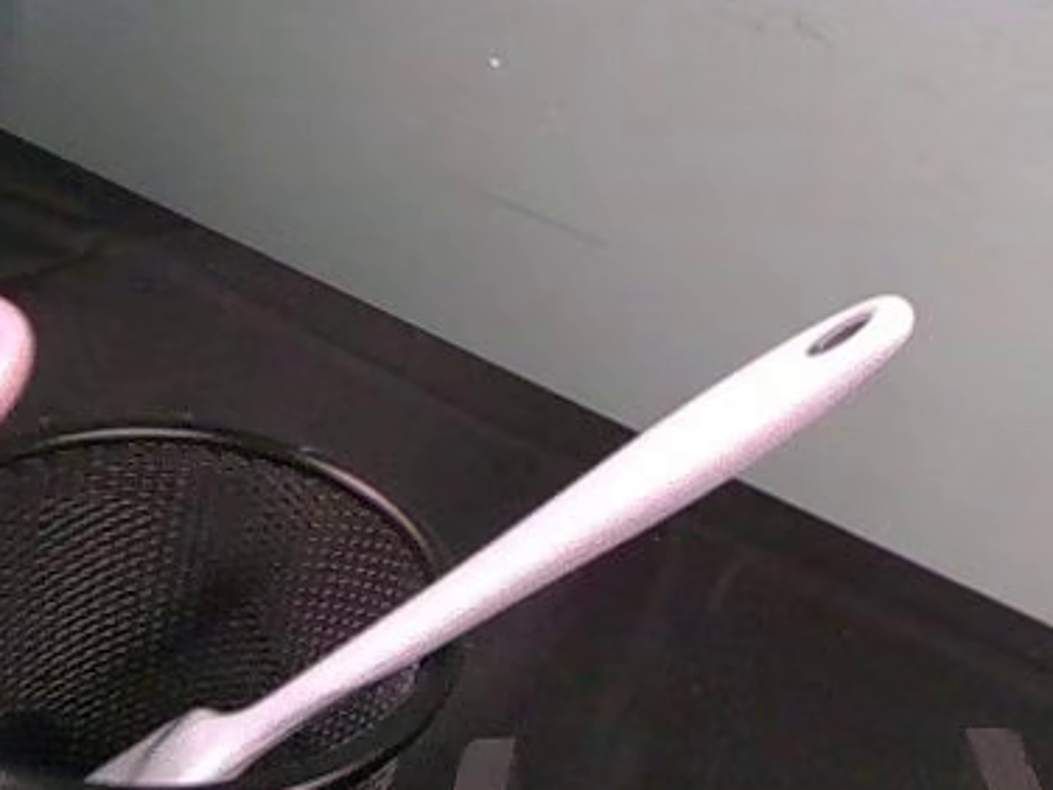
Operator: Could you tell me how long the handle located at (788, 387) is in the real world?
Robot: About 12.4 centimeters, I think.
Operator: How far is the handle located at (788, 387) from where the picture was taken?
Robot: Close to 15.4 centimeters.
